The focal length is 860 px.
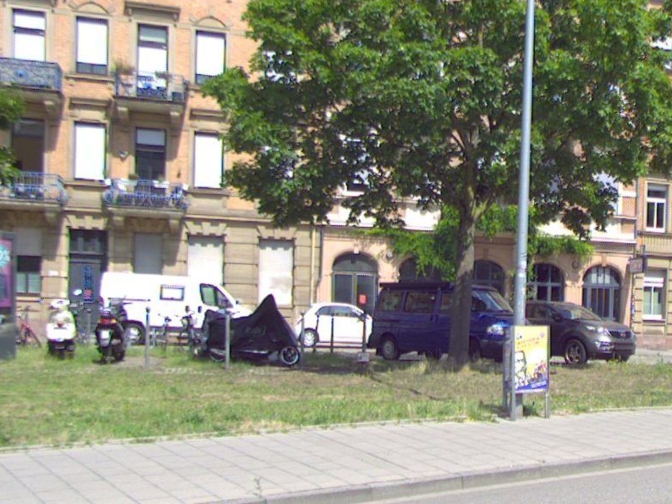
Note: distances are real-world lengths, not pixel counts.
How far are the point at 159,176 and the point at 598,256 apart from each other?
17077 mm

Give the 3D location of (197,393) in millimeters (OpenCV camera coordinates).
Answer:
(-2024, 2050, 13121)

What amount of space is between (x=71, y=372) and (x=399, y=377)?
570 centimetres

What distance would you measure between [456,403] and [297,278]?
68.5ft

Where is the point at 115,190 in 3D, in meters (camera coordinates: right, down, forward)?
(-7.48, -1.98, 31.58)

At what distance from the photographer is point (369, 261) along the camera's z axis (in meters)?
35.4

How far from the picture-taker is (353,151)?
1570 centimetres

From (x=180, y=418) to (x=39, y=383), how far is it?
496cm

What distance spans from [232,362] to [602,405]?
7.62 meters

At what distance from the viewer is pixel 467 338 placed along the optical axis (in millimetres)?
20124

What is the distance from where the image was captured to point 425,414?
11.1 metres

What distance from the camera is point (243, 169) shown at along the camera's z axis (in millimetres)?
16239

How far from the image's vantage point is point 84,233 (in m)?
36.4

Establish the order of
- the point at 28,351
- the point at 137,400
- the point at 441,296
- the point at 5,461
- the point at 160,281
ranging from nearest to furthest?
the point at 5,461
the point at 137,400
the point at 28,351
the point at 441,296
the point at 160,281

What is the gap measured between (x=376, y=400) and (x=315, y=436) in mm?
3318

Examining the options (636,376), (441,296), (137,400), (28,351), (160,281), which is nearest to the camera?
(137,400)

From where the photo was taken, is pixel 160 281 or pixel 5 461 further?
pixel 160 281

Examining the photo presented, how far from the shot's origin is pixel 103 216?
104 ft

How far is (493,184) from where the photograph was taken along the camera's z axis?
1813 centimetres

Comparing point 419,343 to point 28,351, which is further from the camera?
point 419,343

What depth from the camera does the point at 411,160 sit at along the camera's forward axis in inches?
666

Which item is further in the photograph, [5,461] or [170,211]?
[170,211]

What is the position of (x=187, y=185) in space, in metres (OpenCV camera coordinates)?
(-5.09, -2.15, 31.65)
